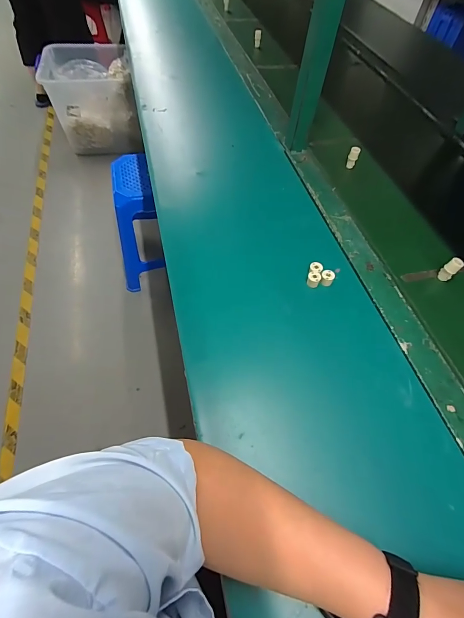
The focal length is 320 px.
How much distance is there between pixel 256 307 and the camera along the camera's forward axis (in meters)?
0.516

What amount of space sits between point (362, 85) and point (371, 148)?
0.186 metres

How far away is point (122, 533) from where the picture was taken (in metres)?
0.186

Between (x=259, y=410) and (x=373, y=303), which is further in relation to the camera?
(x=373, y=303)

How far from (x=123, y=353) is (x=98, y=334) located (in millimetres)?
133

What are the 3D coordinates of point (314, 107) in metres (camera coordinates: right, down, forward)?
(0.161, -0.392, 0.626)

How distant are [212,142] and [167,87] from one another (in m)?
0.289

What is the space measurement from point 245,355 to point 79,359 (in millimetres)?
929

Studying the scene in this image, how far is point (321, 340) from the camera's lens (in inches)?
18.66

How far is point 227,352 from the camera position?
468 millimetres

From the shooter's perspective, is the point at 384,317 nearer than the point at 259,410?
No

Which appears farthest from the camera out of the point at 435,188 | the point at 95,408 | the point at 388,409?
the point at 95,408

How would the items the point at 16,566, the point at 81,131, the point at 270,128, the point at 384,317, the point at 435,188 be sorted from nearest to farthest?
the point at 16,566, the point at 384,317, the point at 270,128, the point at 435,188, the point at 81,131

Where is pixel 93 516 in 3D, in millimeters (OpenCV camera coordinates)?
(-76, 114, 178)

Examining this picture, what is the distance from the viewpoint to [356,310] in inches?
19.57

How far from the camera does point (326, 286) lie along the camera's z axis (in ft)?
1.715

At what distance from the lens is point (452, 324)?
0.519m

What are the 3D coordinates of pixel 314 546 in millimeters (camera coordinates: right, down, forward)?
(70, 201, 272)

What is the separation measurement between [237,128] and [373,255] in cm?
46.3

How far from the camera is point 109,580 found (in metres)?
0.160

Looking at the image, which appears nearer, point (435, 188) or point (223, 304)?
point (223, 304)

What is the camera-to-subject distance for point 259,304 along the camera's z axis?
519mm

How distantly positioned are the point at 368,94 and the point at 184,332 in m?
0.996
